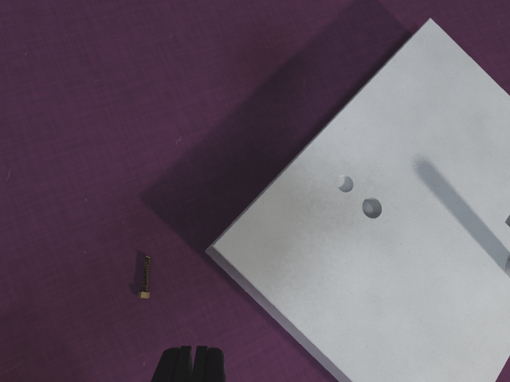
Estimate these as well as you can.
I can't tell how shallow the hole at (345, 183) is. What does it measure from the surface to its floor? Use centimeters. approx. 0.3 cm
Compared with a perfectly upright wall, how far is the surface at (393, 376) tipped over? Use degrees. approx. 90°
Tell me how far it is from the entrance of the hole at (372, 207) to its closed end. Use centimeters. approx. 0.9 cm
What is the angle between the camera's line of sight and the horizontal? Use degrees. approx. 70°
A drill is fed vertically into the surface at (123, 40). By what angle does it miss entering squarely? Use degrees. approx. 0°
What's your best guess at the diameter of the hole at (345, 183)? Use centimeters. approx. 1.0 cm
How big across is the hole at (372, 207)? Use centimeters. approx. 1.2 cm
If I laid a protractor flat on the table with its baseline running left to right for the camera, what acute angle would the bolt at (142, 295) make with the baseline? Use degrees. approx. 87°
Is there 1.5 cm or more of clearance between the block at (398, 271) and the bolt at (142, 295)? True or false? true
